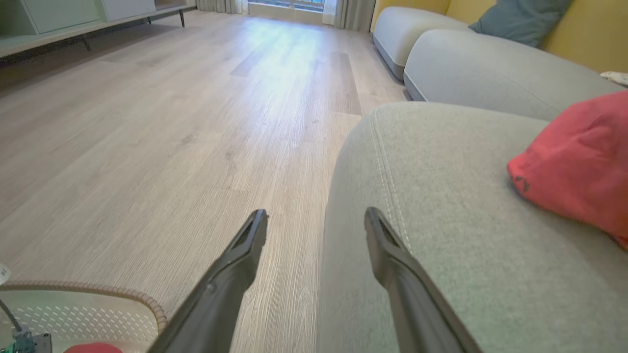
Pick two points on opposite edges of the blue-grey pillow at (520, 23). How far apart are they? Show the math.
Actual size ~ 40.9 cm
Endpoints: (473, 23), (556, 23)
Size in pixels = 556 - 473 = 83 px
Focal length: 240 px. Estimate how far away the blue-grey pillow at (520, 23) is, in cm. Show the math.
Distance from the camera = focal length * actual size / size in pixels = 240 * 40.9 / 83 = 118.3 cm
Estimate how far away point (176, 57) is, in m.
1.486
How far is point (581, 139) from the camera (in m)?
0.146
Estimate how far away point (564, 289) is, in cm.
13.1
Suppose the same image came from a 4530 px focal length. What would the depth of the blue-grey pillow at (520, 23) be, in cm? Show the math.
Distance from the camera = focal length * actual size / size in pixels = 4530 * 40.9 / 83 = 2232.3 cm
